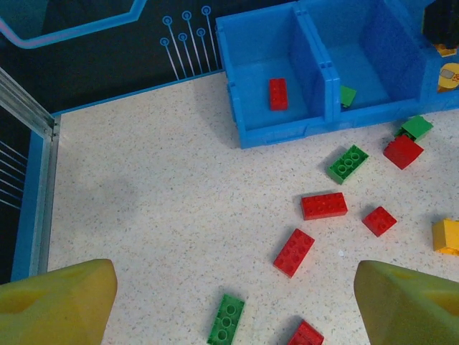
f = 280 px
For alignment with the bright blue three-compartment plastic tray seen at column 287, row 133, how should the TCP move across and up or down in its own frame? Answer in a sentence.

Move the gripper 87 mm right and 80 mm down.

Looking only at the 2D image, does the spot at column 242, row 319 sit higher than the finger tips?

No.

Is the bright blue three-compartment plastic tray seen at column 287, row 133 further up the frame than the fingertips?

Yes.

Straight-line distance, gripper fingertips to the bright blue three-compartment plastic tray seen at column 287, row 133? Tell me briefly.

393 mm.

